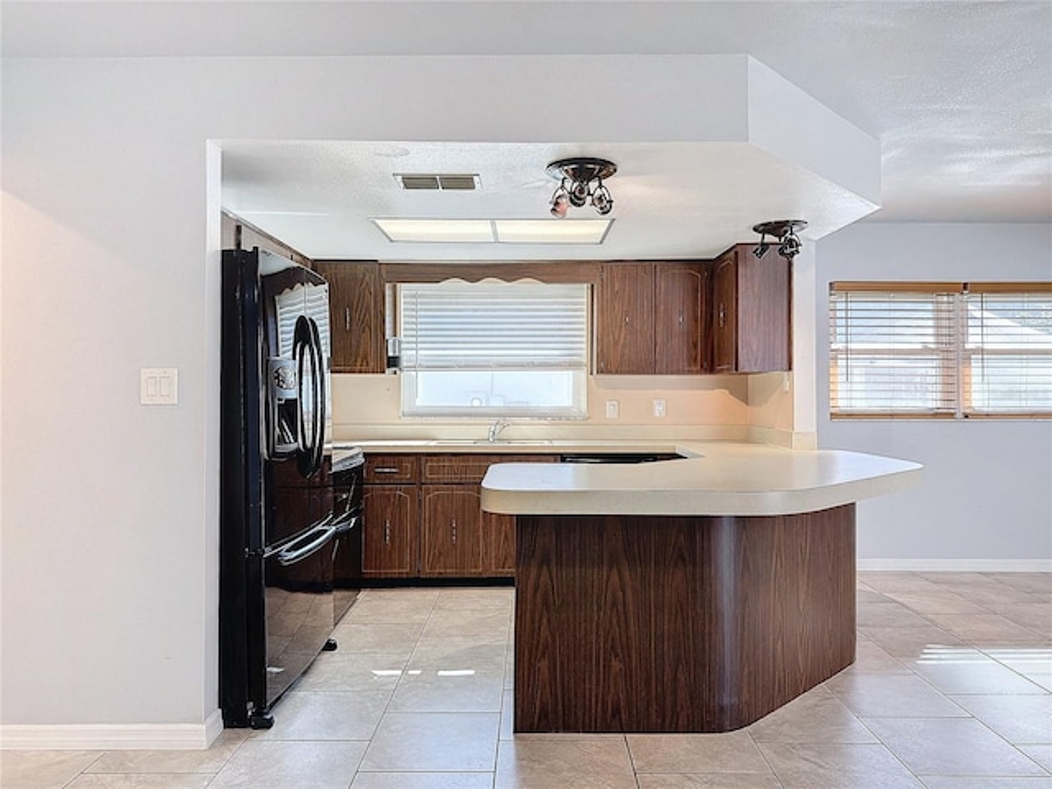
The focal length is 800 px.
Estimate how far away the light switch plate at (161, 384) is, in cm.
265.0
